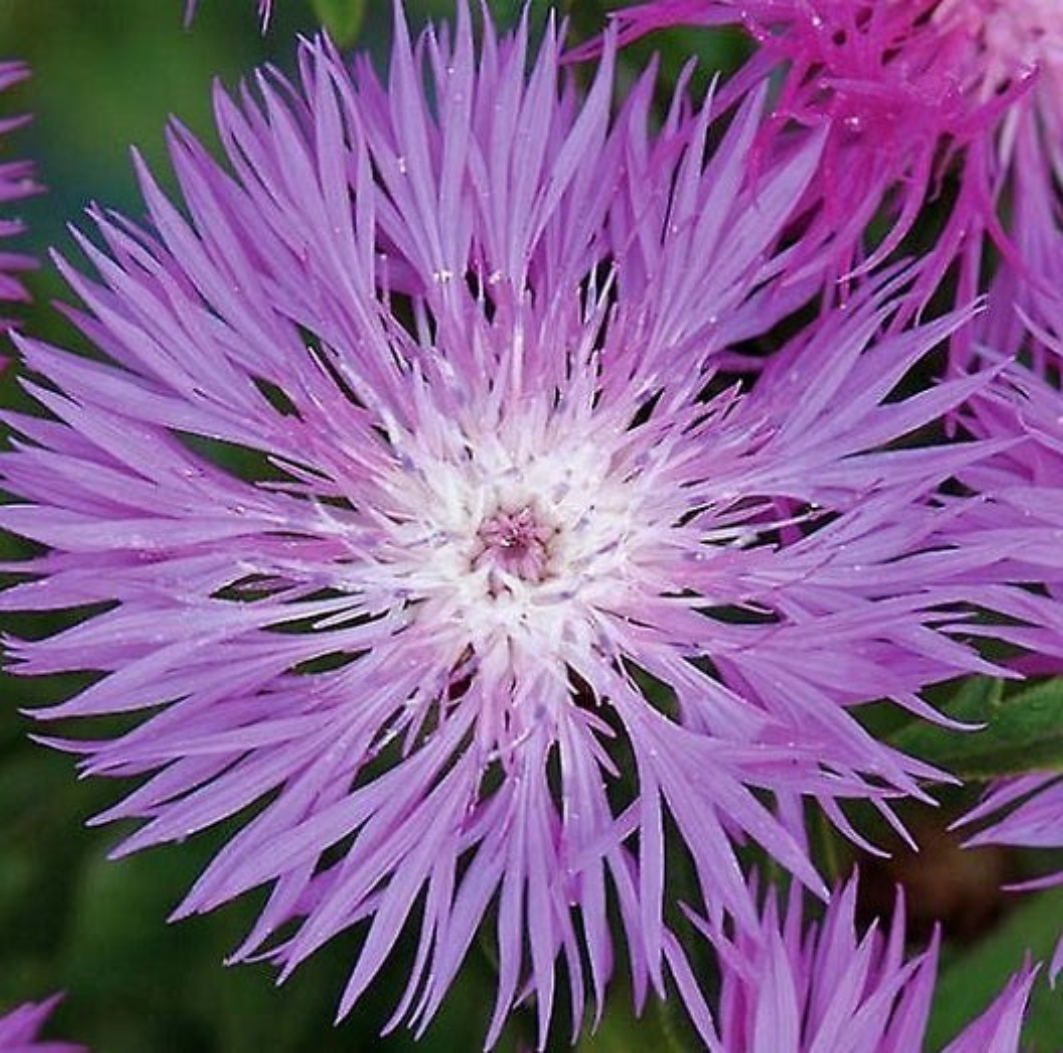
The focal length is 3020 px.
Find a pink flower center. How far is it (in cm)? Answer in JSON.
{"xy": [516, 544], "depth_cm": 18.5}
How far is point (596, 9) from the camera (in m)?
0.20
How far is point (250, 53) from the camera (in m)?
0.22
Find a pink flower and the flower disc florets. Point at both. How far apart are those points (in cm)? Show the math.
Pink flower: at (842, 989), depth ≈ 18.1 cm
Flower disc florets: at (518, 530), depth ≈ 18.5 cm
Difference in the image plane ≈ 3.4 cm
Depth difference = 18.5 - 18.1 = 0.4 cm
Total distance = √(difference in the image plane² + depth difference²) = √(3.4² + 0.4²) = 3.4 cm
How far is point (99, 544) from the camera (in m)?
0.17
